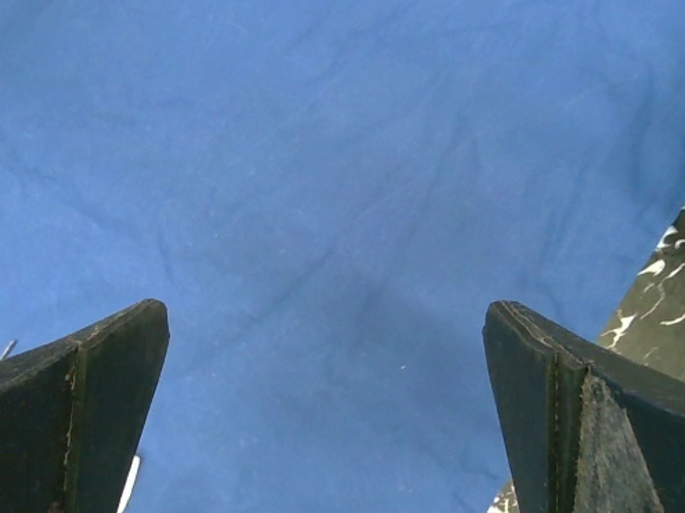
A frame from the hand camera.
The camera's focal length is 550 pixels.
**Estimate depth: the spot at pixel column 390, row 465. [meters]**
~0.284 meters.

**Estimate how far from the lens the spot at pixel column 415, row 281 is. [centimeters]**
~29.1 centimeters.

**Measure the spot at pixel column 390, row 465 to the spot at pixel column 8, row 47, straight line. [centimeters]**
~32.6 centimeters.

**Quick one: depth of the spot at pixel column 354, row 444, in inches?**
~11.3 inches.

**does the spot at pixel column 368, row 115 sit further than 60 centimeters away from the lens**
No.

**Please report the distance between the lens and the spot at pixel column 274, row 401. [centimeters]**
~29.2 centimeters.

